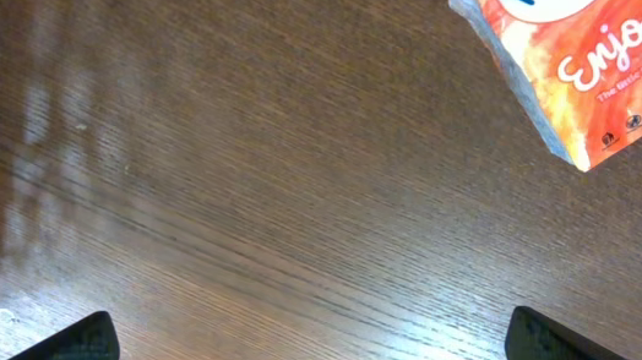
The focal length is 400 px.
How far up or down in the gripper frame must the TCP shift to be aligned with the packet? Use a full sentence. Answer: The gripper's vertical error to the packet, expressed in its own frame, is 2.4 inches up.
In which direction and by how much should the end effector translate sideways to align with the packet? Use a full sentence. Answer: The left/right displacement of the packet relative to the tool tip is 3.2 inches right.
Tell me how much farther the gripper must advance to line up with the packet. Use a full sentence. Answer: Along where the gripper points, the separation between its tips and the packet is 2.1 inches.
